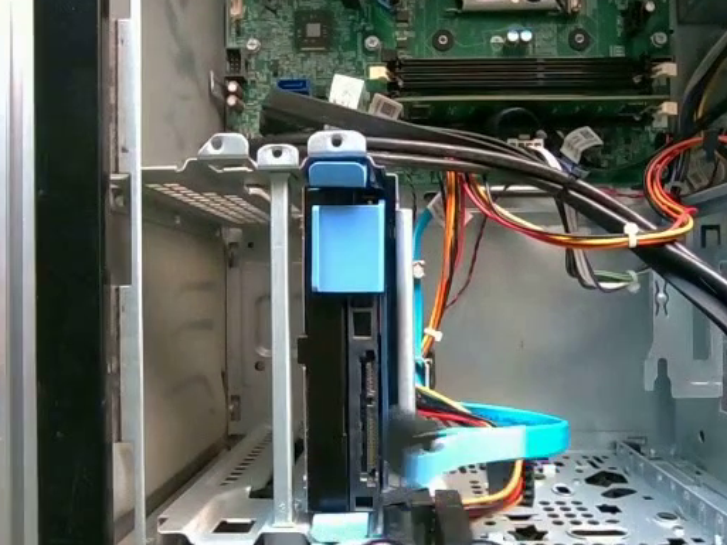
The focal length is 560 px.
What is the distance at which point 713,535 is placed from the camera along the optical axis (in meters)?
0.196

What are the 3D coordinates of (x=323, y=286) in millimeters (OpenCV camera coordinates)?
(-12, 4, 167)

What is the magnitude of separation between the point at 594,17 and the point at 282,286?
9.75 inches

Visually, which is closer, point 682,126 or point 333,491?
point 333,491

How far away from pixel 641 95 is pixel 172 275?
0.237 metres

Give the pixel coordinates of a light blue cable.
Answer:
(496,443)

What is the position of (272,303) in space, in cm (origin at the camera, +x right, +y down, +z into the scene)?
(-2.7, 1.0, 17.2)

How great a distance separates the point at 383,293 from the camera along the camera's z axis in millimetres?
171

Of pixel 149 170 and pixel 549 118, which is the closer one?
pixel 149 170

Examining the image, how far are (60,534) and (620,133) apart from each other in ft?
1.003

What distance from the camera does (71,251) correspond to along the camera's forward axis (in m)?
0.155

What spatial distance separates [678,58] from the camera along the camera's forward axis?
30.9 centimetres

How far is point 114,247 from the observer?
0.161m

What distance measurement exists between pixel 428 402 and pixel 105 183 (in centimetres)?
13.5

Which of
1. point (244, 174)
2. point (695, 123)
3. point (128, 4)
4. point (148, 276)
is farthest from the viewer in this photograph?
point (695, 123)

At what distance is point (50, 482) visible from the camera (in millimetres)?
153

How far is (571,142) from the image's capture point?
288 mm

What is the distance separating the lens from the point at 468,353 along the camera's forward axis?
0.320 metres
